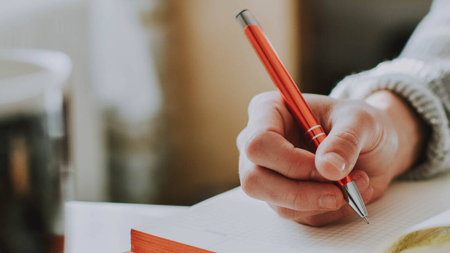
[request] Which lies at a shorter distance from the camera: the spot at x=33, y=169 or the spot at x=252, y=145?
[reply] spot at x=33, y=169
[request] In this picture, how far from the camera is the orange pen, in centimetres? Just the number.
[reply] 33.9
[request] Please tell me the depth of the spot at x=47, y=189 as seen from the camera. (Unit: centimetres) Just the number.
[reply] 17.2
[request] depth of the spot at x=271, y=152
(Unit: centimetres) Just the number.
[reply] 31.5
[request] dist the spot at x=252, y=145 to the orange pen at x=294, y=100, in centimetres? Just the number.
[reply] 4.0
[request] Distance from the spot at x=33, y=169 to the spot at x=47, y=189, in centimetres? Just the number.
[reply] 0.7
